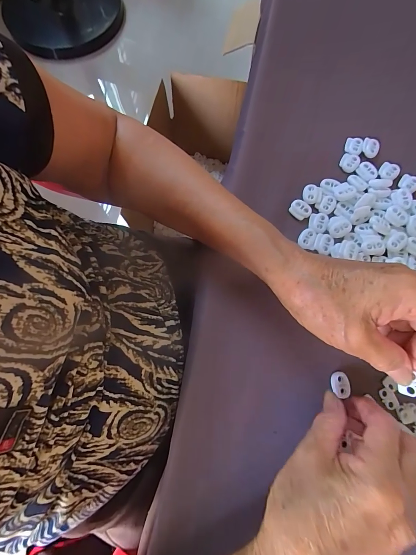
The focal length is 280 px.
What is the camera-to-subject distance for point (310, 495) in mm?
174

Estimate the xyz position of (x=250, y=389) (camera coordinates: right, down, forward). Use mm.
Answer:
(40, 105, 265)

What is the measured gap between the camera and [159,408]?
0.266m

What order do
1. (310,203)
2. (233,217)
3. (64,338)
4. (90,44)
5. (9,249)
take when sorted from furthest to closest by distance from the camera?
(90,44) > (310,203) > (233,217) > (64,338) > (9,249)

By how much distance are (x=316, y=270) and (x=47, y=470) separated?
0.234 meters

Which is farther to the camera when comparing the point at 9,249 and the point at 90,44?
the point at 90,44

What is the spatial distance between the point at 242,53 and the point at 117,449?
1.396m

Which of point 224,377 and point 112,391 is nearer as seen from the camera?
point 112,391

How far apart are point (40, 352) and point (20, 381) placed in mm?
19

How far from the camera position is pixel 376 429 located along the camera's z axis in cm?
19.3

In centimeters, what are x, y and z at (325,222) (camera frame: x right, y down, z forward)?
(12.1, -5.7, 29.2)

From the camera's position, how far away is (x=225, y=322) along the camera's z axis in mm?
278

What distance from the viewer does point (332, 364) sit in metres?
0.259

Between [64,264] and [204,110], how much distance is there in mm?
653

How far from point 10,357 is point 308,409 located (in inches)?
9.11

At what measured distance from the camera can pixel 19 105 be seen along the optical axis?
173 mm

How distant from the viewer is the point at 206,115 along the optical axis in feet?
2.314

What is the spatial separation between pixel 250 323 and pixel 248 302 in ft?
0.069

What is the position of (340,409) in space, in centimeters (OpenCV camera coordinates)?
(10.4, 10.3, 22.1)

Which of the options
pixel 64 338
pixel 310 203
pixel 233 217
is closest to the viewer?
pixel 64 338

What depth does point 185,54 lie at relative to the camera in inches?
52.86

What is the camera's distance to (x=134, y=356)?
0.836ft

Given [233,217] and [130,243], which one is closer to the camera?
[233,217]
